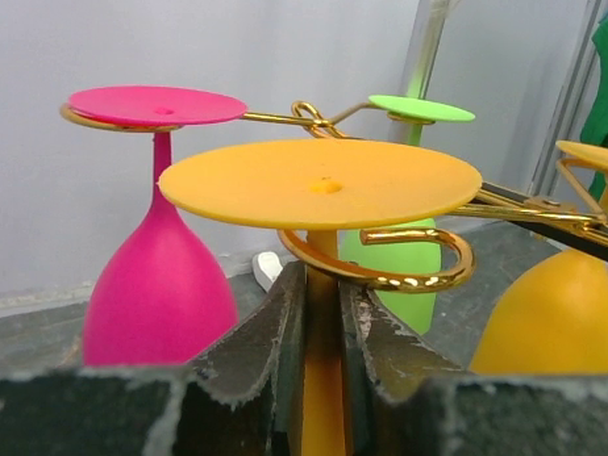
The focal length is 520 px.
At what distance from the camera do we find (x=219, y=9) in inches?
19.56

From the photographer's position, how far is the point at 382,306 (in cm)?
10.8

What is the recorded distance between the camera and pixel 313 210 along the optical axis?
105 millimetres

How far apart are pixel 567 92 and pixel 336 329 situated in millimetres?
868

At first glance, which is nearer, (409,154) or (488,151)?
(409,154)

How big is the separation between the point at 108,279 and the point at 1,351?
308 mm

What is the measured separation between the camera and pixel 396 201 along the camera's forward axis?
11.0 cm

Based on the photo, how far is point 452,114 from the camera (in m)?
0.34

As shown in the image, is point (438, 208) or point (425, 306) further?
point (425, 306)

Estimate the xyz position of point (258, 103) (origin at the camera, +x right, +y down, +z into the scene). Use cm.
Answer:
(-4.9, -13.7, 56.0)

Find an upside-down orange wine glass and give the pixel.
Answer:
[321,184]

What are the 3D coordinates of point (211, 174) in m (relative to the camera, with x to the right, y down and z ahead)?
(-0.022, -0.013, 0.126)

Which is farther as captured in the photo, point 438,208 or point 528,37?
point 528,37

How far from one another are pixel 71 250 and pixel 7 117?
0.15m

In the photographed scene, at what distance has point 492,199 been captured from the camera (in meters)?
0.21

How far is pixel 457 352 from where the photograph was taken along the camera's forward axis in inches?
21.77

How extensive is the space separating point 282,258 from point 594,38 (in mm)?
530

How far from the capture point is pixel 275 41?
0.54 metres
